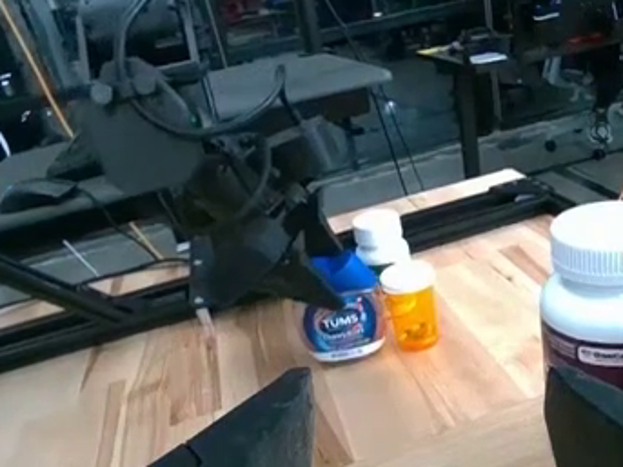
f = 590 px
**If the white bottle located at (613,291) rolls and bumps the translucent orange pill vial, does the translucent orange pill vial get pushed left or right as the camera sees it? Format: JSON**
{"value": "left"}

**Is this statement true or false: the translucent orange pill vial is not to the left of the white bottle located at (613,291)? Format: JSON**
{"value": "false"}

**Lowering the maximum range of a depth filter until one of the translucent orange pill vial or the white bottle located at (613,291) is dropped, which goes first? Format: JSON**
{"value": "the translucent orange pill vial"}

**If you stood in front of the camera, facing it, which way, right or left, would you turn your head to look straight at the white cap located at (613,235)? Format: JSON**
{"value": "left"}

